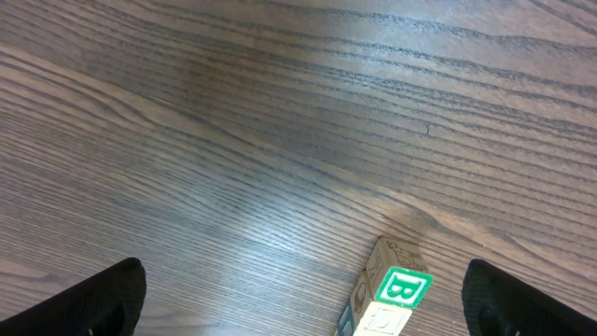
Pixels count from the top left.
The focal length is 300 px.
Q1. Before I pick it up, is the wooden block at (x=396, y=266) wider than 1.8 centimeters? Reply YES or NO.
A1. YES.

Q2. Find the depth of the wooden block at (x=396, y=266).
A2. 185 millimeters.

